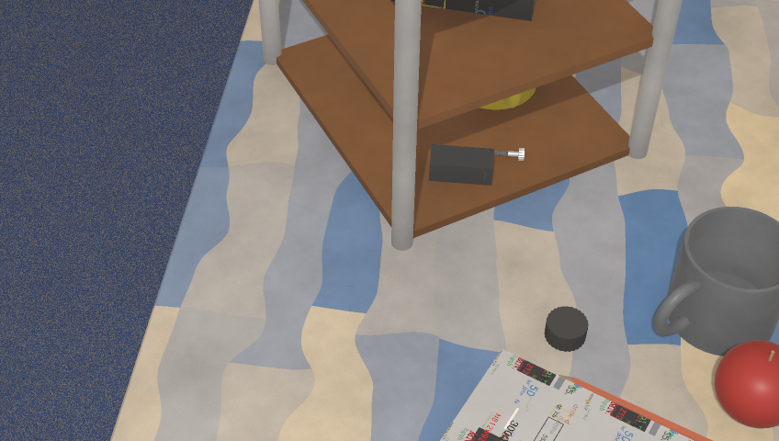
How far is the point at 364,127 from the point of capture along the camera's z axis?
3.769ft

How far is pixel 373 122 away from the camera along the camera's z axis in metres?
1.153

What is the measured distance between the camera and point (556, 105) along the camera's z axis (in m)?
1.172

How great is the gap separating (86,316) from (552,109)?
0.992m

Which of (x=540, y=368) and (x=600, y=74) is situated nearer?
(x=540, y=368)

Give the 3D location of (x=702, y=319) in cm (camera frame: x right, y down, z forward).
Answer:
(25.0, 7.9, 96.1)

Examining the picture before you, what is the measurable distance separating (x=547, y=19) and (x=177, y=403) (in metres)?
0.453

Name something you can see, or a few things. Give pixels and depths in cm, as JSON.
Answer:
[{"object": "mug", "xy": [733, 262], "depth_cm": 102.4}]

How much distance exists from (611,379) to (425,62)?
30.2 centimetres

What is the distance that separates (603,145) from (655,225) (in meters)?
0.101

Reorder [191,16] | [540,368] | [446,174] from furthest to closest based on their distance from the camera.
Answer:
[191,16] → [446,174] → [540,368]

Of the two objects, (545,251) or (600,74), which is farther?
(600,74)

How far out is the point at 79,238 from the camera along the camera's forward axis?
1998mm

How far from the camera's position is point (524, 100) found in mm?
1174

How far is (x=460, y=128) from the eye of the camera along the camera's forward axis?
1.149 metres

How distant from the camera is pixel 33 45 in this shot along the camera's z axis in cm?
233.6

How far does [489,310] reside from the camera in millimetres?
1011

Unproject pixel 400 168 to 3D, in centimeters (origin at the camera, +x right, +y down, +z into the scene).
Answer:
(0.9, -4.2, 98.1)
